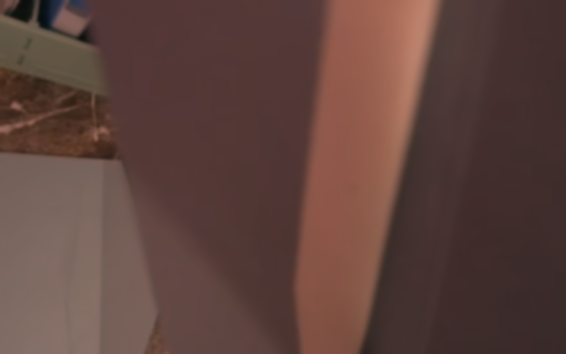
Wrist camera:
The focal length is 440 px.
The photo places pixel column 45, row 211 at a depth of 13.6 inches.
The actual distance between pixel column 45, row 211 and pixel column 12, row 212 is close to 0.9 inches.
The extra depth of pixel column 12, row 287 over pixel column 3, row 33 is 2.1 inches.
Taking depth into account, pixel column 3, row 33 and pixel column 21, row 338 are 8.5 inches apart.
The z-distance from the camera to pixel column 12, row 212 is 13.0 inches.
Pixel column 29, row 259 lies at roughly 13.2 inches from the camera.
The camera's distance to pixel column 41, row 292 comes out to 13.3 inches.
